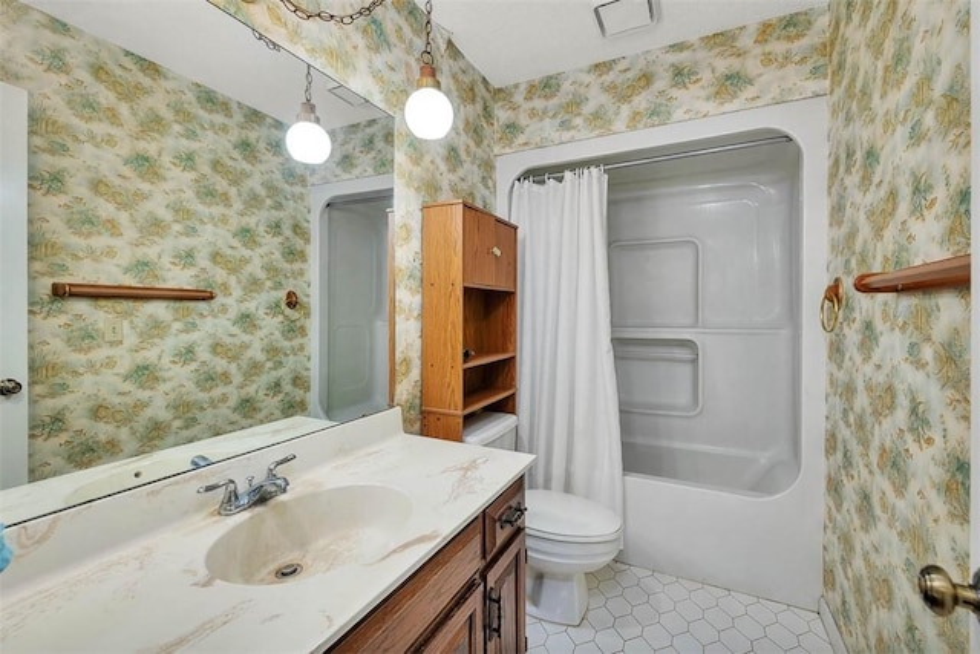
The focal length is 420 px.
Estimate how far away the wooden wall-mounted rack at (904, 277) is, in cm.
76.6
